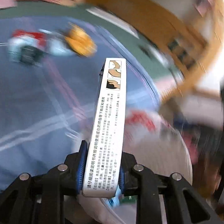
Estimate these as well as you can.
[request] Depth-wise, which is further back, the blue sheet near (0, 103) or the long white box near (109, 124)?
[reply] My answer is the blue sheet.
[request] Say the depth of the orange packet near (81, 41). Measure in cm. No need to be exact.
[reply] 36 cm.
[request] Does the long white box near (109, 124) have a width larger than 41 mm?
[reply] No.
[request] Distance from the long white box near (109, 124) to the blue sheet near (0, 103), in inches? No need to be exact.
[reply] I get 9 in.
